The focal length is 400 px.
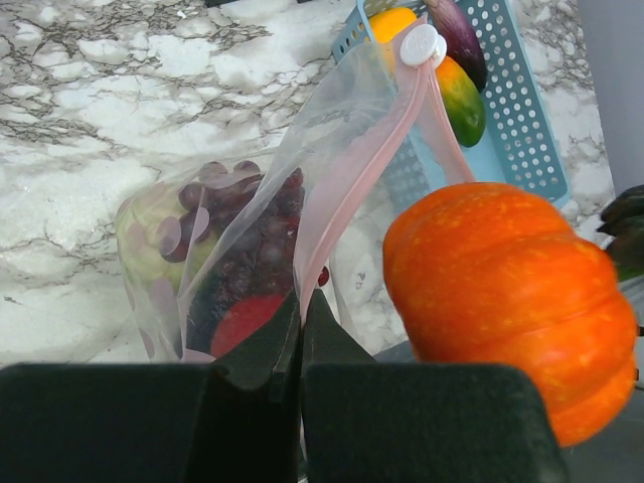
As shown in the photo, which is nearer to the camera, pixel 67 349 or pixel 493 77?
pixel 67 349

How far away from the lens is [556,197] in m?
0.491

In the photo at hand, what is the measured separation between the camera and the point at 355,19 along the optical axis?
0.385 m

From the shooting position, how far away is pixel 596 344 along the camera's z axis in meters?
0.088

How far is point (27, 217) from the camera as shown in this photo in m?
0.328

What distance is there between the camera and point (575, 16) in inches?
25.39

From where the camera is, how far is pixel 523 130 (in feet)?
1.655

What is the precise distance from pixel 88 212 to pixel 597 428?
1.252ft

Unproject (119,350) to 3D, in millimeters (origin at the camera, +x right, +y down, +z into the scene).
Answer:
(-186, 94, 353)

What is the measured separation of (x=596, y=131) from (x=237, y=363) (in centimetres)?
77.8

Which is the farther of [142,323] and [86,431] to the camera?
[142,323]

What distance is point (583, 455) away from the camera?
0.600 metres

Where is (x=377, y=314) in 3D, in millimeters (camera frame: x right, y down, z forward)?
(62, 80, 466)

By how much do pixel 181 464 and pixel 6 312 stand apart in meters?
0.386

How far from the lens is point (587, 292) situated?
0.090 m

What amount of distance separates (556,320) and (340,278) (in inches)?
14.23

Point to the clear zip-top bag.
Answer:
[303, 141]
